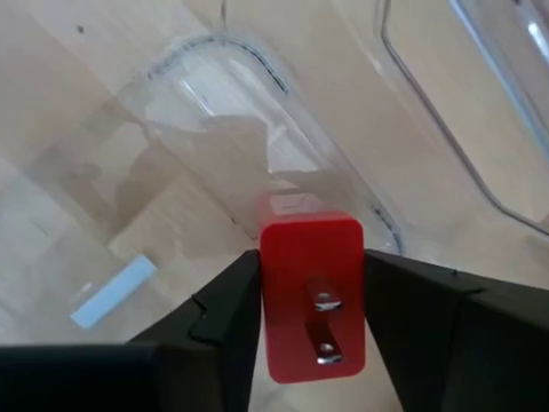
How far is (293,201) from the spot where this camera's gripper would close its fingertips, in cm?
5.8

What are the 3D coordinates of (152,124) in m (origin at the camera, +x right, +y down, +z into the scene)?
(-0.050, -0.033, 0.153)

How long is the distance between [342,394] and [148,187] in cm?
13.4

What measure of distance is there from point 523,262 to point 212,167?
16.0 cm

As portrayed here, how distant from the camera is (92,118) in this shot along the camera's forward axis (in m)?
0.150

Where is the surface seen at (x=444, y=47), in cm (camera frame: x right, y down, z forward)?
(7.5, -7.0, 16.3)

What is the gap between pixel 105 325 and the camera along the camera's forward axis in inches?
6.34

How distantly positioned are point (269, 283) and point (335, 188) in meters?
0.079

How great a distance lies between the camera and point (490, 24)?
0.164 meters

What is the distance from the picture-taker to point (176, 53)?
0.150m

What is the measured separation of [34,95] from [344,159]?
0.422ft

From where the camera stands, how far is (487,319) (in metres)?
0.058

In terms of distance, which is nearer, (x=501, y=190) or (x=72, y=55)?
(x=72, y=55)

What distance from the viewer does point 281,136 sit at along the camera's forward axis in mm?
160

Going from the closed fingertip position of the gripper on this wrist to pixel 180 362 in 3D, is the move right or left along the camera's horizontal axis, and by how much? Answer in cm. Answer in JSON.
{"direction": "left", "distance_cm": 2.3}

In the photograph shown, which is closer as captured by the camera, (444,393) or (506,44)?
(444,393)

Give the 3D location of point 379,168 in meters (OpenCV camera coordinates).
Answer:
(0.047, -0.017, 0.167)

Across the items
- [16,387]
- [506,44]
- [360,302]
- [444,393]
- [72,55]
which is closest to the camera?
[16,387]

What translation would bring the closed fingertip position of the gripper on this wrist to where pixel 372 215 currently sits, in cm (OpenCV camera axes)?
(3.3, -1.4, 6.0)

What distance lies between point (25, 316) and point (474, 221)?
0.206m

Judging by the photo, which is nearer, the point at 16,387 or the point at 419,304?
the point at 16,387

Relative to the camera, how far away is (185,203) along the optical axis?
0.519ft

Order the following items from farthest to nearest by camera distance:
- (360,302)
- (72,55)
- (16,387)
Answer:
(72,55), (360,302), (16,387)

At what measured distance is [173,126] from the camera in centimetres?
15.4

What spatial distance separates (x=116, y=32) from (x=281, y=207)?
0.097 m

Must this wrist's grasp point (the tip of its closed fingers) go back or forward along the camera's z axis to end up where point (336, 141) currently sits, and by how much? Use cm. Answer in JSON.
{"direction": "forward", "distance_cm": 5.4}

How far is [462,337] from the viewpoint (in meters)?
0.060
